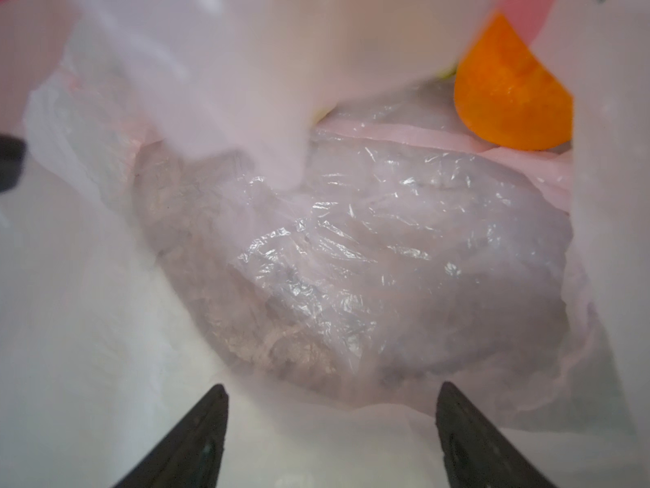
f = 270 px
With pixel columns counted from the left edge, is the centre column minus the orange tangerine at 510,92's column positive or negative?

Negative.

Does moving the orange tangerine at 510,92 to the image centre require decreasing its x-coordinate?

Yes.

